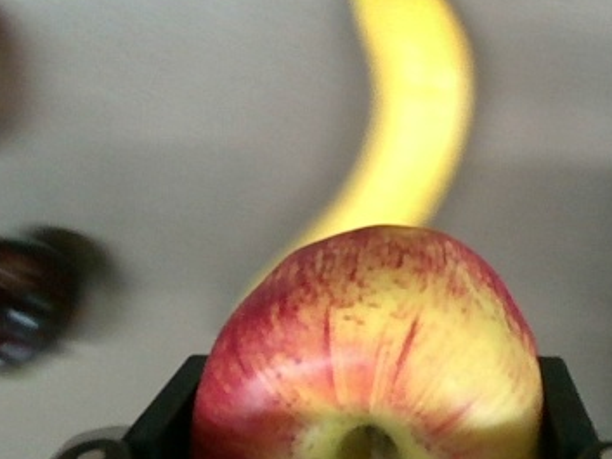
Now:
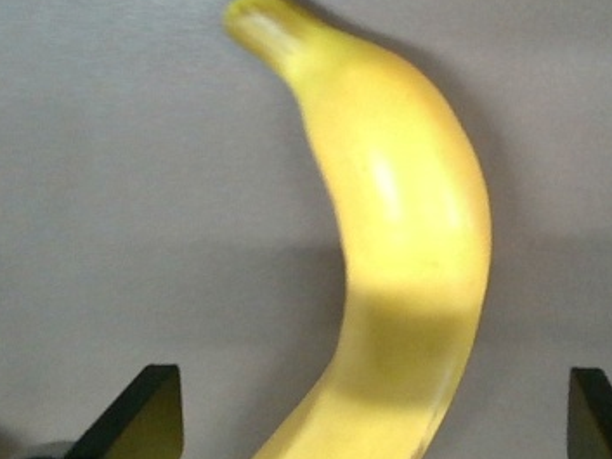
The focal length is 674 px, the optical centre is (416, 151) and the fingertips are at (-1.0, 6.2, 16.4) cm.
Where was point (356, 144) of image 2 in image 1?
[394, 19]
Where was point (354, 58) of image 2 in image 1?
out of view
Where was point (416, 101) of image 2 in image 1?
out of view
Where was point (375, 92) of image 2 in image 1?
out of view
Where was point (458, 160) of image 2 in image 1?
[456, 42]
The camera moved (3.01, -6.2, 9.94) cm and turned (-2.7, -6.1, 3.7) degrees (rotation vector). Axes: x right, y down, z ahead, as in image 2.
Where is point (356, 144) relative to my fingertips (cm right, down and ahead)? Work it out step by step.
Same point in image 1: (394, 19)
Lens distortion: small
Without the rotation = (394, 19) rotated by (2.7, 6.1, -3.7) degrees = (456, -15)
Disparity in y = -15 − 144 = -159 px
Pixels from centre = -15 − 151 = -166 px
Depth = (focal length × move down − pixels from centre × move ahead) ÷ disparity = (674 × (-6.2) − (-166) × 9.94) ÷ (-159) = (-4178.8 − (-1650.04)) ÷ (-159) = -2528.76 ÷ (-159) = 15.9 cm
Right of the camera = (x − centre x) × depth ÷ focal length = (356 − 416) × 15.9 ÷ 674 = -1.4 cm
Down from the camera = (y − centre y) × depth ÷ focal length = (144 − 151) × 15.9 ÷ 674 = -0.2 cm
From the fingertips = (right, down, depth) − fingertips = (-1.4, -0.2, 15.9) − (-1.0, 6.2, 16.4) = (-0.4, -6.4, -0.5) cm
If I closed now, would that point be between the fingertips? no
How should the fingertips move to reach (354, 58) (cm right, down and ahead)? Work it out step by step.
Same point in image 1: out of view, so can't triangulate
Depth ≈ 16.7 cm
Right of the camera = (x − centre x) × depth ÷ focal length = (354 − 416) × 16.7 ÷ 674 = -1.5 cm
Down from the camera = (y − centre y) × depth ÷ focal length = (58 − 151) × 16.7 ÷ 674 = -2.3 cm
From the fingertips = (right, down, depth) − fingertips = (-1.5, -2.3, 16.7) − (-1.0, 6.2, 16.4) = (-0.5, -8.5, 0.3) cm
If I closed now, would that point be between the fingertips? no
